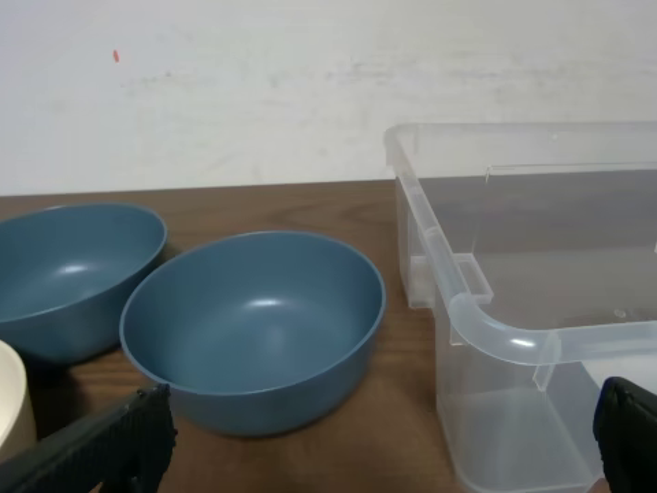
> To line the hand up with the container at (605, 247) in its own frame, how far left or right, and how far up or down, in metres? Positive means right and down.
(0.232, 0.123)
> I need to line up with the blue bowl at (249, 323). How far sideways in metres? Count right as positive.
-0.097
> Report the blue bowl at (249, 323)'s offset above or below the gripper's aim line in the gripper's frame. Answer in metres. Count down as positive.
0.133
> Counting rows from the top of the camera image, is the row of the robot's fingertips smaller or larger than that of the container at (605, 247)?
larger
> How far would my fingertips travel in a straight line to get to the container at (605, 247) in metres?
0.422
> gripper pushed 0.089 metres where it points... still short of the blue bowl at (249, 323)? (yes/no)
yes
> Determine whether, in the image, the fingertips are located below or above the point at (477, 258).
below
